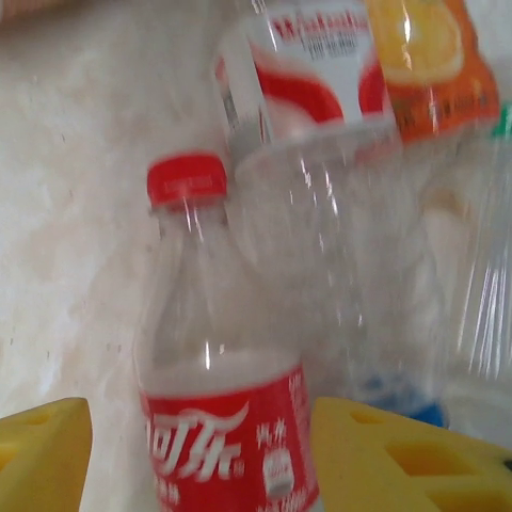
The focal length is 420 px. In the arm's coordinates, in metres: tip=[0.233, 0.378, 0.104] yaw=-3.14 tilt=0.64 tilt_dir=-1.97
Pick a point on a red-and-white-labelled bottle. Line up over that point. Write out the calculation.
Red-and-white-labelled bottle: at (225, 404)
Going straight down, the gripper lands at: (161, 386)
Gap right in the image ≈ 0.018 m
Gap up in the image ≈ -0.004 m
Image right, in the arm's axes = (cos(yaw), sin(yaw)) = (cos(-3.14), sin(-3.14)) = (-1.000, -0.002)
Image up, in the arm's axes = (-sin(yaw), cos(yaw)) = (0.002, -1.000)
Move = gap right * image right + gap up * image up = 0.018 * (-1.000, -0.002) + (-0.004) * (0.002, -1.000) = (-0.018, 0.004) m
Target = tip + move = (0.233, 0.378) + (-0.018, 0.004) = (0.215, 0.382) m
Distance to move = sqrt((-0.018)^2 + 0.004^2) = 0.018 m
Lined up before the move (within 0.02 m)? 0.018 < 0.02, so yes
